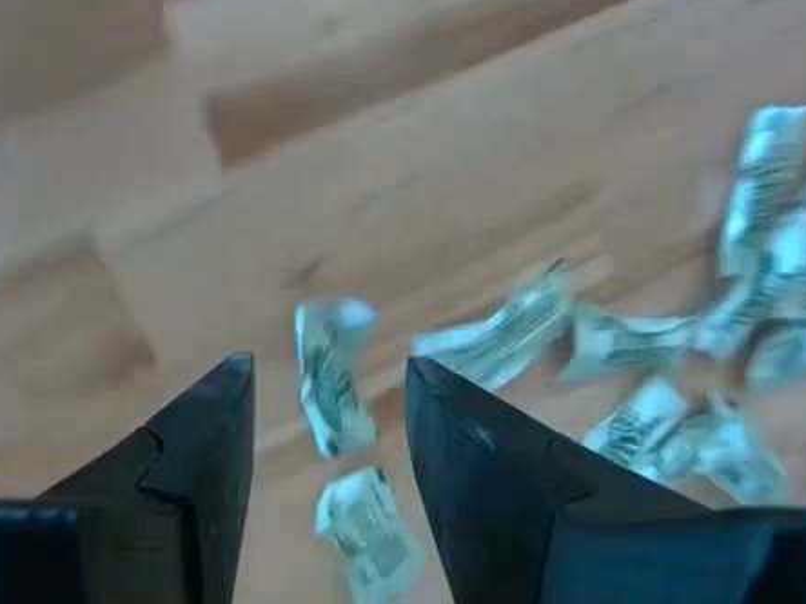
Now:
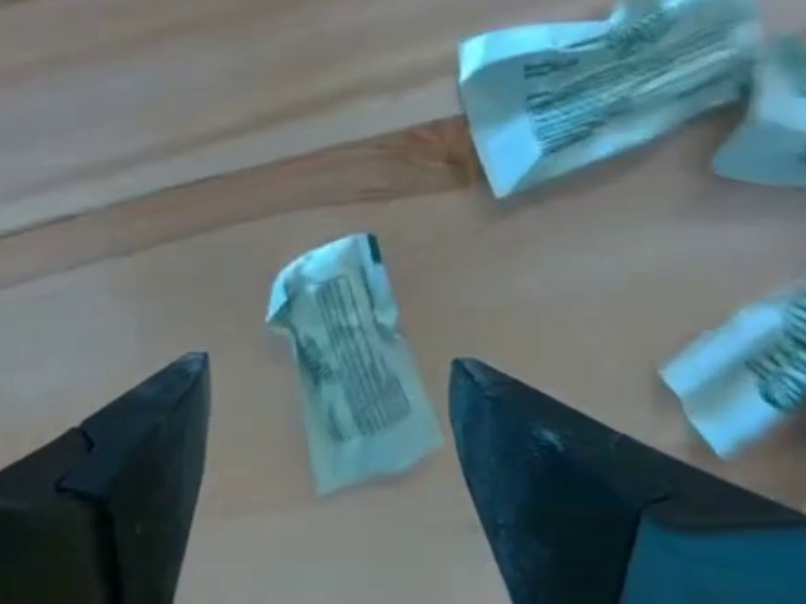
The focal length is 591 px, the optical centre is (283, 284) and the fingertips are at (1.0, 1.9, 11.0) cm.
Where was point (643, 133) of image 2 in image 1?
[520, 367]
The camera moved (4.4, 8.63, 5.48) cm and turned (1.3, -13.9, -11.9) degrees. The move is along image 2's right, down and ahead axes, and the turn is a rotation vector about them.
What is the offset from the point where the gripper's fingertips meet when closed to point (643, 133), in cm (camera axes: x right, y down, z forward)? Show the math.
In image 1: (520, 367)
Lens distortion: small
Without the rotation = (520, 367) rotated by (-1.3, 13.9, 11.9) degrees = (680, 463)
Parallax in y = 463 - 133 = 330 px
Pixels from centre = 463 - 284 = 179 px
Depth = (focal length * move down - pixels from centre * move ahead) / parallax = (591 * 8.63 - 179 * 5.48) / 330 = (5100.33 - 980.92) / 330 = 4119.41 / 330 = 12.5 cm
Right of the camera = (x - centre x) * depth / focal length = (643 - 283) * 12.5 / 591 = 7.6 cm
Down from the camera = (y - centre y) * depth / focal length = (133 - 284) * 12.5 / 591 = -3.2 cm
Offset = (right, down, depth) - fingertips = (7.6, -3.2, 12.5) - (1.0, 1.9, 11.0) = (6.6, -5.1, 1.5) cm
Would closing now pinch that exact spot? no
